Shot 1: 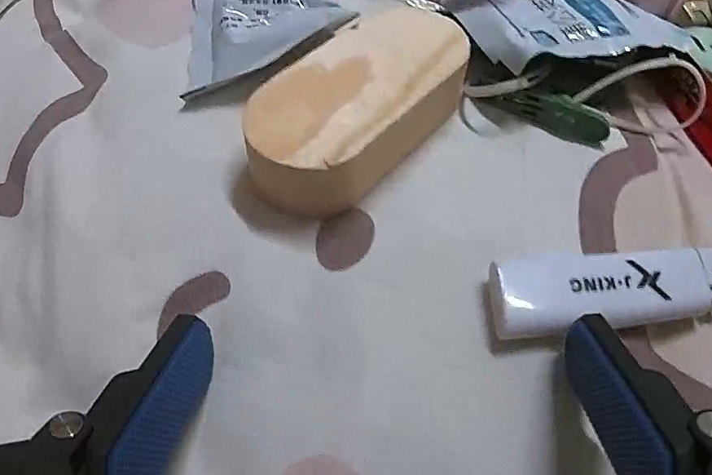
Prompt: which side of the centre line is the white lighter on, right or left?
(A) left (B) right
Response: (B) right

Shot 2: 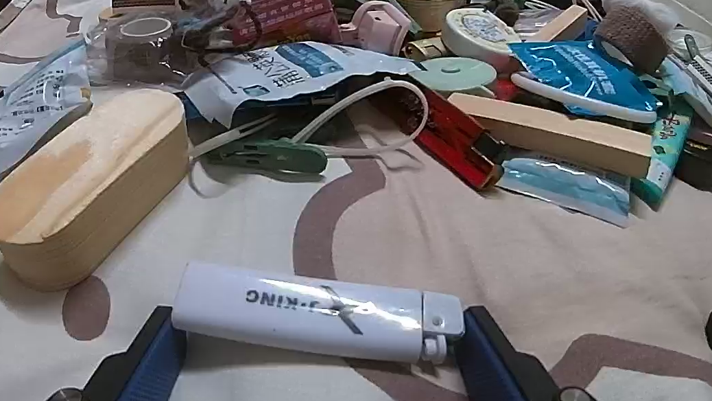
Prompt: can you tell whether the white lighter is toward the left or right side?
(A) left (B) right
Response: (A) left

